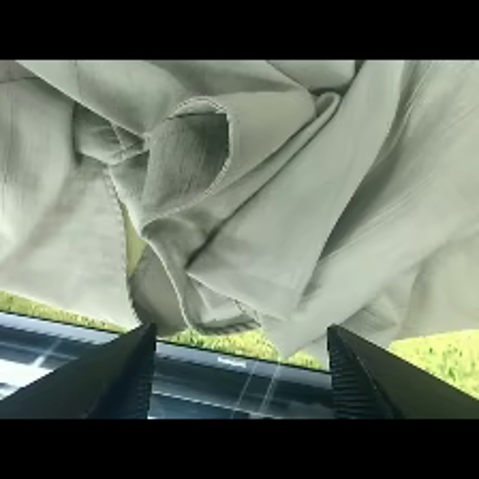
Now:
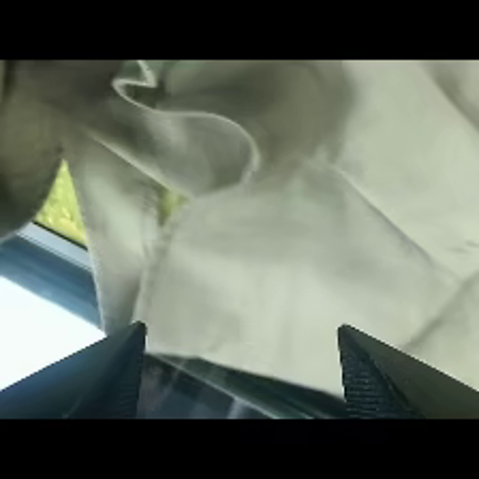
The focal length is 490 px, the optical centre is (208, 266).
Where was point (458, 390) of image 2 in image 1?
on the gripper
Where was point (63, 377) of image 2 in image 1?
on the gripper
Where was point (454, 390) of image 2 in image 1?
on the gripper
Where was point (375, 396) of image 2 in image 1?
on the gripper
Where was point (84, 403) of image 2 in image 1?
on the gripper
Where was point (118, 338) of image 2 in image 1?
on the gripper
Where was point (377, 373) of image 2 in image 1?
on the gripper
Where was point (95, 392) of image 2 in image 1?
on the gripper
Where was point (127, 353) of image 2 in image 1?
on the gripper
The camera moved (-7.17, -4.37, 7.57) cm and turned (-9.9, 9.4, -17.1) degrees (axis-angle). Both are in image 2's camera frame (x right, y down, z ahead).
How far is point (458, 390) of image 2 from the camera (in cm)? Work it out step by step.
Match in image 1: it moves with the camera, so can't triangulate
Estimated depth ~ 11.5 cm
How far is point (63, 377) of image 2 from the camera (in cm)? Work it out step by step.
Match in image 1: it moves with the camera, so can't triangulate
Estimated depth ~ 11.9 cm
